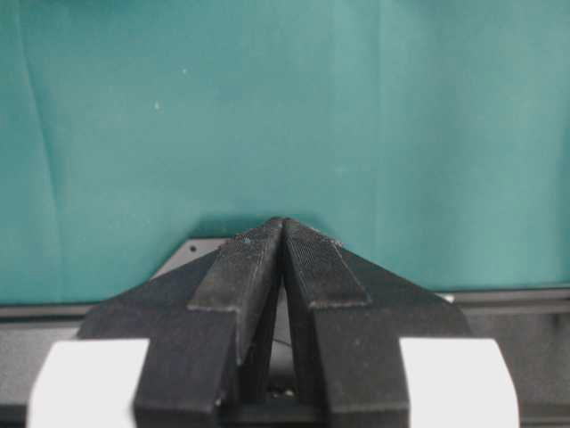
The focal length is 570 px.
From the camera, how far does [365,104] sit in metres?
0.410

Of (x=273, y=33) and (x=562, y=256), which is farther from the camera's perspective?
(x=562, y=256)

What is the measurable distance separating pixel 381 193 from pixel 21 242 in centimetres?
27.9

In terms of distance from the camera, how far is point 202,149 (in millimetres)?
418

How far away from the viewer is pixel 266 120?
1.355 feet

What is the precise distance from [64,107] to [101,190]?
6.5 cm

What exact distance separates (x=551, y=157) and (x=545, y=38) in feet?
0.285

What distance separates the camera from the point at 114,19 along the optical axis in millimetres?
392

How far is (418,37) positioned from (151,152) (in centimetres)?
20.8

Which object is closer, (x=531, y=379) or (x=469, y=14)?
(x=469, y=14)

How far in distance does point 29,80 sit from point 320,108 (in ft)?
0.684

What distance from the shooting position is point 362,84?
0.406 metres

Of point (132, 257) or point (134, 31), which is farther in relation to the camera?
point (132, 257)

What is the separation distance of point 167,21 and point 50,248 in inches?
7.63

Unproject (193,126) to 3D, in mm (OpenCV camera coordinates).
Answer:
(-59, -61, 413)

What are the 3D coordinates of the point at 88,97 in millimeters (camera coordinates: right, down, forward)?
(-134, -81, 407)

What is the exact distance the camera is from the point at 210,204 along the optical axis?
1.411ft

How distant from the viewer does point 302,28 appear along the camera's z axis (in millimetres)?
395

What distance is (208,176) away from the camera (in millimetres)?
424

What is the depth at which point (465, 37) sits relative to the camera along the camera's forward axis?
1.307 feet

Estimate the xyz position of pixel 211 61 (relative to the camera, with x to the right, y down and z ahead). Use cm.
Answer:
(-4.5, -10.5, 40.1)
